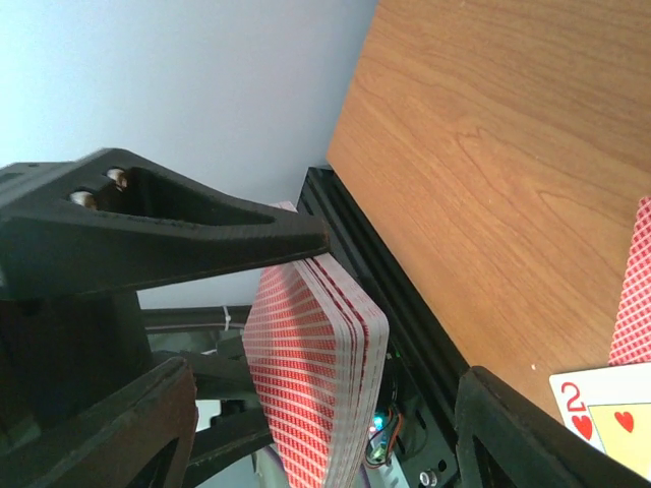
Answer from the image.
<question>Is pixel (x=343, y=317) or pixel (x=200, y=94) the nearer one?</question>
<answer>Should be pixel (x=343, y=317).</answer>
<question>distance from camera to pixel (x=349, y=444) in centimeters? A rough figure will do.</question>
<answer>I'd say 9 cm.</answer>
<question>Depth to pixel (x=135, y=262), please. Report lengths in centimeters. A rough figure will do.</question>
<answer>It's 9 cm away.</answer>
<question>What is the distance between the camera and pixel (x=375, y=197) in centimeters? A rough figure will do.</question>
<answer>Around 39 cm.</answer>
<question>Can you see whether pixel (x=286, y=20) or pixel (x=584, y=425) is farther from the camera?</question>
<answer>That's pixel (x=286, y=20).</answer>
<question>Measure pixel (x=584, y=425) to pixel (x=349, y=444), straight line. Report lengths in centimeters. A rough figure will do.</question>
<answer>Just about 17 cm.</answer>
<question>Tell me how far it is between pixel (x=343, y=317) and pixel (x=200, y=94). Report lengths in centimeters. A rough figure will do.</question>
<answer>Best guess: 43 cm.</answer>
